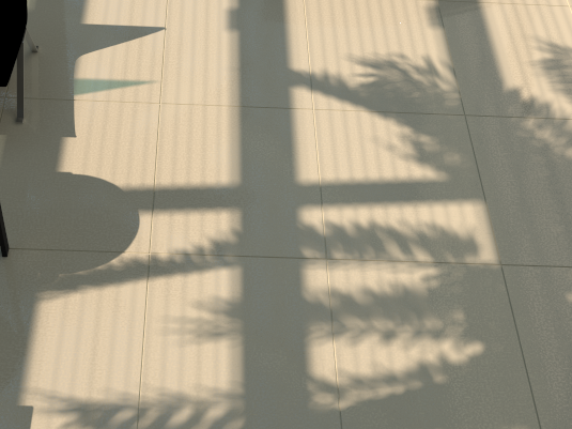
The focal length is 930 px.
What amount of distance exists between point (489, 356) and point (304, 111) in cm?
182

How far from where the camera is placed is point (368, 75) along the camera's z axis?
5.54 meters

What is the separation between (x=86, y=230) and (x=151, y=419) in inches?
45.0

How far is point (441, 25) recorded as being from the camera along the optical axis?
236 inches

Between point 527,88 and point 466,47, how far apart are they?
1.54 ft

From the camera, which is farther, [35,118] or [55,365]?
[35,118]

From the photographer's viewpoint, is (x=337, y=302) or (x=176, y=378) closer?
(x=176, y=378)

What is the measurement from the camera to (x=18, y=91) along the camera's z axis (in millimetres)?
4993

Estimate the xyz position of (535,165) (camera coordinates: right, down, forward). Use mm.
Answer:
(1280, -234, 5070)

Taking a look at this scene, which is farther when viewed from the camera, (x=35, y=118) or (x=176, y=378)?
(x=35, y=118)

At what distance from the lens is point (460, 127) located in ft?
17.2

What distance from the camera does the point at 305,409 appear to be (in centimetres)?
375

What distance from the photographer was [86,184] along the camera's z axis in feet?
15.3

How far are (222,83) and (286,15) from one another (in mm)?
796

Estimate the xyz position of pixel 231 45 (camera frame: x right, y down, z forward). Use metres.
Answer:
(-0.32, -0.94, 5.65)

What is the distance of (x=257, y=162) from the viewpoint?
4.90 metres

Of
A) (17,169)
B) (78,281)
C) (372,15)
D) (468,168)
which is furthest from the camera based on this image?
(372,15)

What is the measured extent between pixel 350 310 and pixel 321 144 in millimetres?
1159

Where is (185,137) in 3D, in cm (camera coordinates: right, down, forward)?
(-52, -39, 499)

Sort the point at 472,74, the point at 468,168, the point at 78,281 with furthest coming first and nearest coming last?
the point at 472,74 > the point at 468,168 > the point at 78,281

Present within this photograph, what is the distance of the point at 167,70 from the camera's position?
542 centimetres

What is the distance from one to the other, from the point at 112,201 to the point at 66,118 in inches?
27.3

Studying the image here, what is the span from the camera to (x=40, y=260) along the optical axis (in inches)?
167
